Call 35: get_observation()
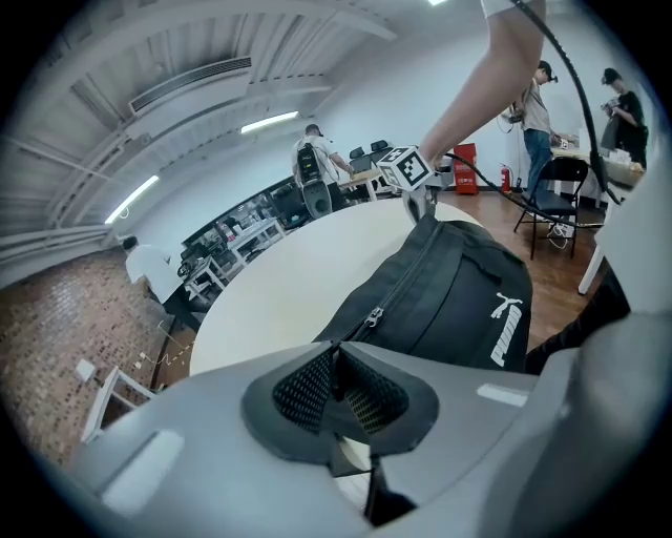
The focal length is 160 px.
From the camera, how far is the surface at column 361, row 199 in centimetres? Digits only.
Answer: 293.3
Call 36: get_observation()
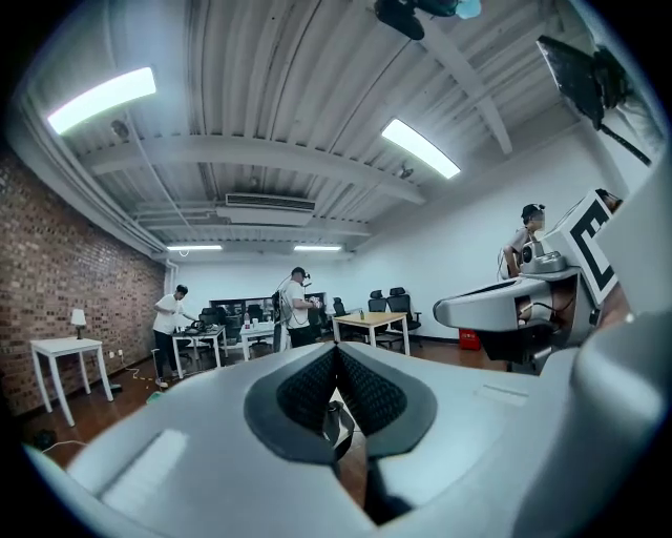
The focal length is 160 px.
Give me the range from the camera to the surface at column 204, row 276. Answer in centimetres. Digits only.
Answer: 368.9
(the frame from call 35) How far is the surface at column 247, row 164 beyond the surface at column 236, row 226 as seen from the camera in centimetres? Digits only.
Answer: 128.0
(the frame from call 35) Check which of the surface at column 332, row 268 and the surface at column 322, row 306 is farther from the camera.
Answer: surface at column 332, row 268
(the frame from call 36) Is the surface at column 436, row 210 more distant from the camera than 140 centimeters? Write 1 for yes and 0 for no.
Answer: 1
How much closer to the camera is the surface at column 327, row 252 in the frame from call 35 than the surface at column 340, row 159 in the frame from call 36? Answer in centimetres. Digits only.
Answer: 136.1
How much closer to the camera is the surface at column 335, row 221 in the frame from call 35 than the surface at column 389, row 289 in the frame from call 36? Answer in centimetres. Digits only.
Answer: 301.5
